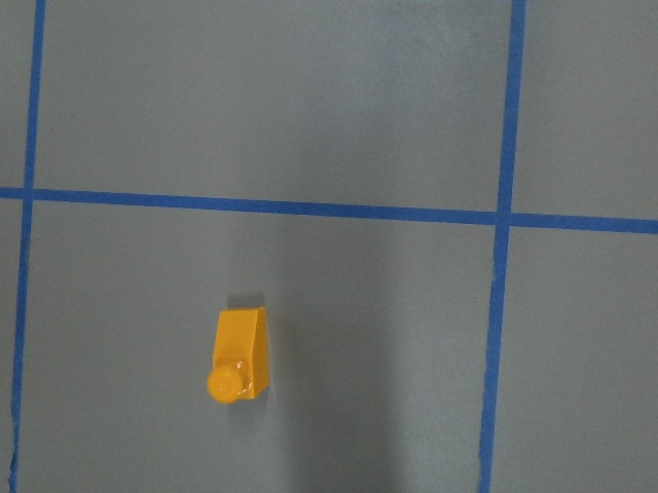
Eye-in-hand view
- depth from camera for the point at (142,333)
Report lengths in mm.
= 397
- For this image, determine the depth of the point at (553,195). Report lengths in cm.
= 34.5
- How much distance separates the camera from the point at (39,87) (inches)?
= 16.1
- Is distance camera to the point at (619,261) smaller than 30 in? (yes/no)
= yes
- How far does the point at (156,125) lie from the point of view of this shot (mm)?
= 392
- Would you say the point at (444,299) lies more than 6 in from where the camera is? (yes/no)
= yes
